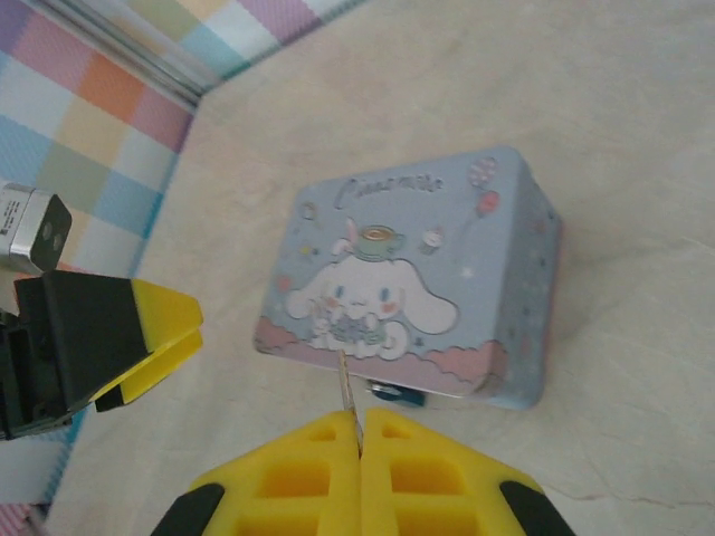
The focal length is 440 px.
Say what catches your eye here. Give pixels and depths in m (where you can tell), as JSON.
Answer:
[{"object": "padlock", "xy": [398, 392]}, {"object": "key", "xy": [348, 385]}, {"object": "tin box", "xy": [413, 246], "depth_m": 0.241}]

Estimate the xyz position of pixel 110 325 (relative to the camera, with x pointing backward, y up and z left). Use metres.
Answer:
(-0.190, -0.024, 0.105)

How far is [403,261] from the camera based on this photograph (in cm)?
24.2

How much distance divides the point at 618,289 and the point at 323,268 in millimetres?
170

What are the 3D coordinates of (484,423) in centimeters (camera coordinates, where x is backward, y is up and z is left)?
(-25.8, -9.1, -7.8)

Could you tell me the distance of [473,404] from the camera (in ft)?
0.874

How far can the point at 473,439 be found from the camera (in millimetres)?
259

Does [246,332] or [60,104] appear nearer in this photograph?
[246,332]

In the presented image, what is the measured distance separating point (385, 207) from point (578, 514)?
0.189 m

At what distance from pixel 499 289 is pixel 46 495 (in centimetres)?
77.3

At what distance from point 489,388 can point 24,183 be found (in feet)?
2.405

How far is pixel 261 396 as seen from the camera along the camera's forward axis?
0.394 metres

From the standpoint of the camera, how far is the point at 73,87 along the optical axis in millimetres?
699

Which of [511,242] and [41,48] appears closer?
[511,242]

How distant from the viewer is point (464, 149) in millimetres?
342

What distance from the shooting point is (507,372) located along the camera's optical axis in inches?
8.02

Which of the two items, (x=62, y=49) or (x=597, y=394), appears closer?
(x=597, y=394)

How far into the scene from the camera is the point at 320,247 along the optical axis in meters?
0.293
